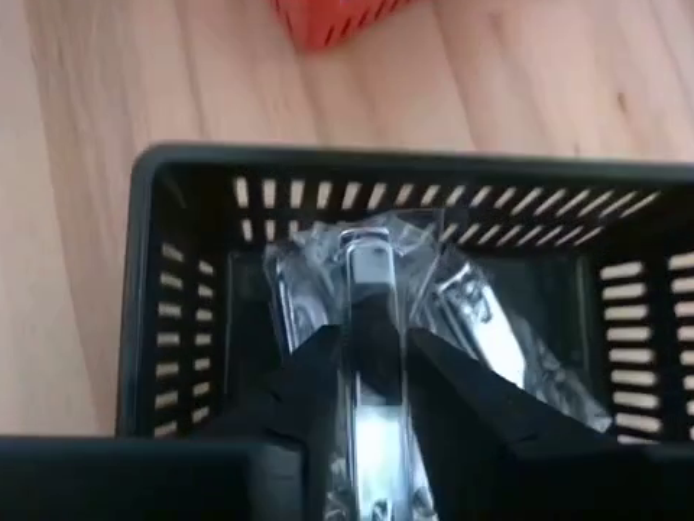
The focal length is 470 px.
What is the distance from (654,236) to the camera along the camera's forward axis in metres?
0.141

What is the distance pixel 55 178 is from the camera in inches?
5.83

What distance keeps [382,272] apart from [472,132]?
89mm

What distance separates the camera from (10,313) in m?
0.139

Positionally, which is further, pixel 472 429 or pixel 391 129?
pixel 391 129

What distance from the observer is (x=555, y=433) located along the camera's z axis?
6.1cm

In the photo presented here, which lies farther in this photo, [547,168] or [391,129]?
[391,129]

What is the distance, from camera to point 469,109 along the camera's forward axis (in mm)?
174

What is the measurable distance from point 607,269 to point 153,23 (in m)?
0.178

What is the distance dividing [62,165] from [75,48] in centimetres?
4.2

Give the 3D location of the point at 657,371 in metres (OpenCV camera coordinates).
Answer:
(0.094, 0.033, 0.142)

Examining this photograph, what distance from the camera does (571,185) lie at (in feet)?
0.392

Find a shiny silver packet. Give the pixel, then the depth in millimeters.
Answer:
(369, 313), 107 millimeters

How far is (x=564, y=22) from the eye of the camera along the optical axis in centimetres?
18.6

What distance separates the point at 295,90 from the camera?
0.166 m

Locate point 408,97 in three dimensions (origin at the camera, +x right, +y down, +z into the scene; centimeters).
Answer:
(2.2, -5.9, 17.1)

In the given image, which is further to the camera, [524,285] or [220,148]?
[524,285]

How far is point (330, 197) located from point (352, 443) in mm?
60
